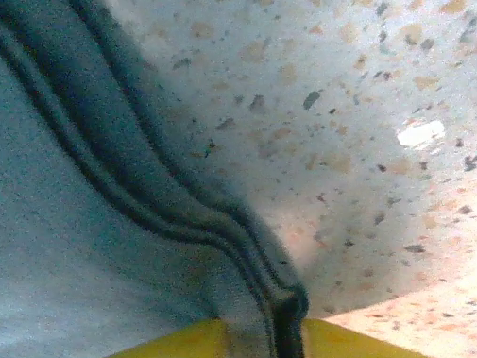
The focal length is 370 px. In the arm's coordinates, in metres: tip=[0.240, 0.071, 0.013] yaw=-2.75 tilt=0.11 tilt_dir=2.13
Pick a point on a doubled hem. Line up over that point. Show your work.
Doubled hem: at (280, 319)
Going straight down, the gripper lands at: (262, 337)
Gap right in the image ≈ 0.004 m
Gap up in the image ≈ 0.008 m
Image right, in the arm's axes = (cos(yaw), sin(yaw)) = (cos(-2.75), sin(-2.75)) = (-0.924, -0.382)
Image up, in the arm's axes = (-sin(yaw), cos(yaw)) = (0.382, -0.924)
Move = gap right × image right + gap up × image up = 0.004 × (-0.924, -0.382) + 0.008 × (0.382, -0.924) = (-0.001, -0.009) m
Target = tip + move = (0.240, 0.071) + (-0.001, -0.009) = (0.239, 0.062) m
Distance to move = √((-0.001)² + (-0.009)²) = 0.009 m
Lined up before the move (within 0.02 m)? 0.009 < 0.02, so yes
